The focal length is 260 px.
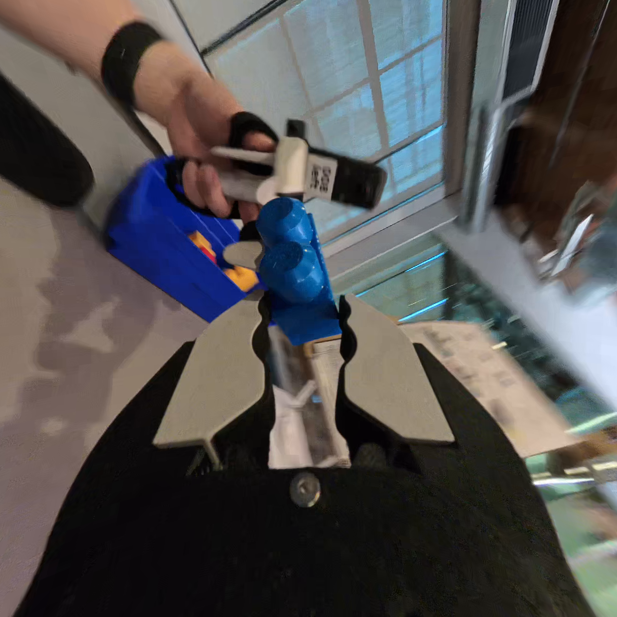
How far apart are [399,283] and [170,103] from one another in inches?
196.47

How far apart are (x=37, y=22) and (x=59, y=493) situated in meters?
0.350

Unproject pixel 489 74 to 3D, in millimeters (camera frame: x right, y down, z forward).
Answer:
(1357, -1758, 1944)

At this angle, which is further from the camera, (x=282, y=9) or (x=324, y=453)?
(x=282, y=9)

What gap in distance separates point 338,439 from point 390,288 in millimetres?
4758

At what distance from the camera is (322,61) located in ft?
7.471

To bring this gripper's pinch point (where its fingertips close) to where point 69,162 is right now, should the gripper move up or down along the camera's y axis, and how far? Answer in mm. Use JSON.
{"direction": "up", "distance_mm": 176}

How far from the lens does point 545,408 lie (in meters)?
0.503

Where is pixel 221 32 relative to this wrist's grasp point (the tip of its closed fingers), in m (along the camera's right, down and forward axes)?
(-0.668, -2.115, 1.848)

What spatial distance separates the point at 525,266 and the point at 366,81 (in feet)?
8.175

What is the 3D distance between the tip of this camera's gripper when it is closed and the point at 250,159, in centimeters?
9.2

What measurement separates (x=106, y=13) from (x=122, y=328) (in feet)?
0.917

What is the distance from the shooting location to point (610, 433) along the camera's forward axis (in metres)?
2.799

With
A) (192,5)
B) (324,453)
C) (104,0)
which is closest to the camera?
(104,0)

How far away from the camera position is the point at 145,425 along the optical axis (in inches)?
2.58

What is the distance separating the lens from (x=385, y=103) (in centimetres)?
265.3

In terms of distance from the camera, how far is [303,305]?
126 mm

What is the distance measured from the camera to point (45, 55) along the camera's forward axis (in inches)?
15.61

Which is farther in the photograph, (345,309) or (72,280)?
(72,280)

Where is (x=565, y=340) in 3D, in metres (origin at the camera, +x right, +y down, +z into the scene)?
(2.289, 0.288, 2.309)

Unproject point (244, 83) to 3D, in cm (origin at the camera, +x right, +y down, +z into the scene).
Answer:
(-55.6, -195.3, 224.6)

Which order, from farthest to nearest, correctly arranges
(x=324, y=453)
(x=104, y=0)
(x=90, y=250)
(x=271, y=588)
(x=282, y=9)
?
(x=282, y=9) > (x=324, y=453) > (x=90, y=250) > (x=104, y=0) > (x=271, y=588)

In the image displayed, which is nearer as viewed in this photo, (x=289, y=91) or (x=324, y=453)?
(x=324, y=453)

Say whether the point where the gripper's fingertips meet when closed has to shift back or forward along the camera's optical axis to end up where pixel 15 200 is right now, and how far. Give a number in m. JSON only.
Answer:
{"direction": "forward", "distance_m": 0.115}

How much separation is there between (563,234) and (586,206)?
1.014 ft

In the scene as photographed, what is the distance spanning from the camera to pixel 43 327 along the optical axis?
234 mm

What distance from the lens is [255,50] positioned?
2.115 m
